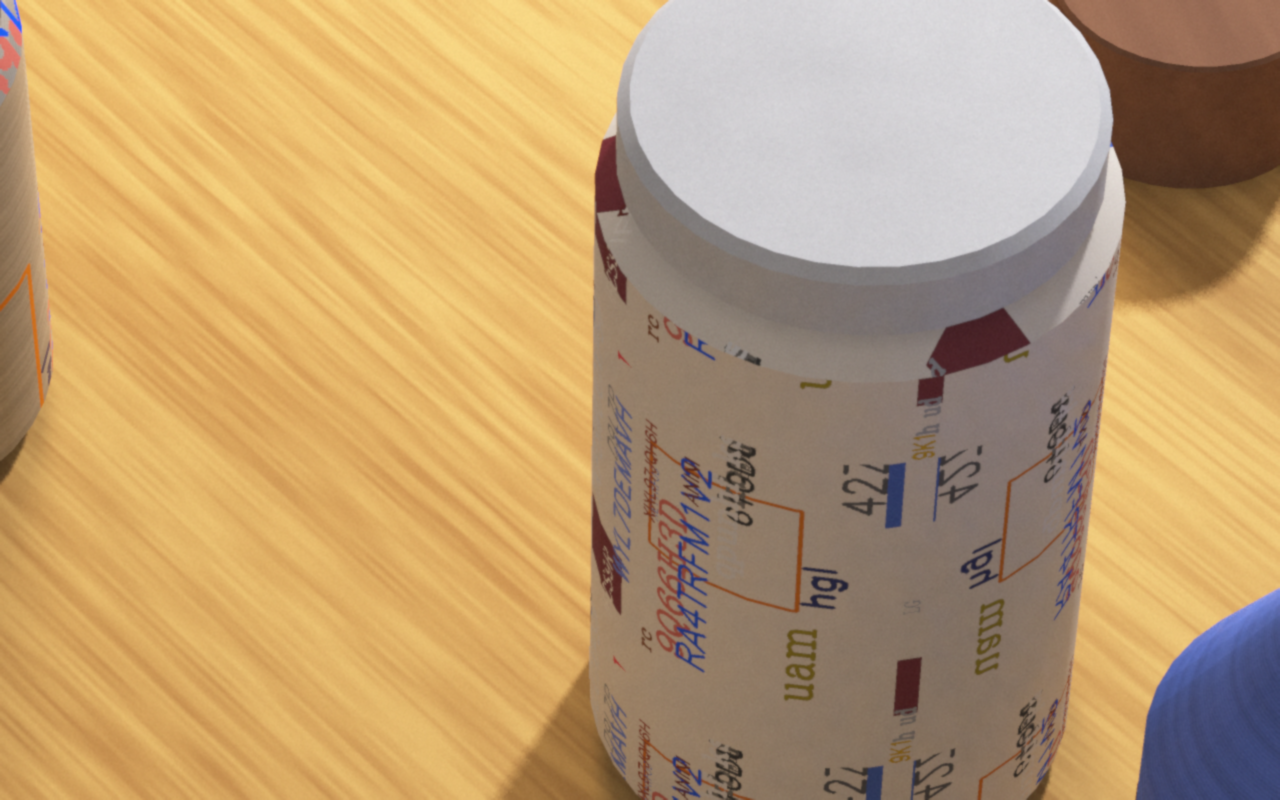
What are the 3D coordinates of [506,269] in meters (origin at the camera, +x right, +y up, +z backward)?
(-0.025, 0.025, -1.021)

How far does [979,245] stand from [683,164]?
0.157 feet

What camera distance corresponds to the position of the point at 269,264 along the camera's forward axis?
3.349ft

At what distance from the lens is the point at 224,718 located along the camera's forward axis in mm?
946

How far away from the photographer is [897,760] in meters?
0.896

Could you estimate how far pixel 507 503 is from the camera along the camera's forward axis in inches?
38.61

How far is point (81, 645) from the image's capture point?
3.138 feet

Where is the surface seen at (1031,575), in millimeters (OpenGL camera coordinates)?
(64, -29, -878)

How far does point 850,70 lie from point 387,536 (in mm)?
171

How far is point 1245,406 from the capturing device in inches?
39.35

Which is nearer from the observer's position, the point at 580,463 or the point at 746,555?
the point at 746,555

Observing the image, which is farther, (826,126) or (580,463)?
(580,463)

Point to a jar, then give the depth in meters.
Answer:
(847, 396), 0.828 meters

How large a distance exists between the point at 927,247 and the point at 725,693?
105mm

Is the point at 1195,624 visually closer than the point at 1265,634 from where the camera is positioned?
No

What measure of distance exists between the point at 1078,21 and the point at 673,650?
191mm

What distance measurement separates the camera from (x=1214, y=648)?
793 mm

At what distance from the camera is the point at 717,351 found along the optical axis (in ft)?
2.726
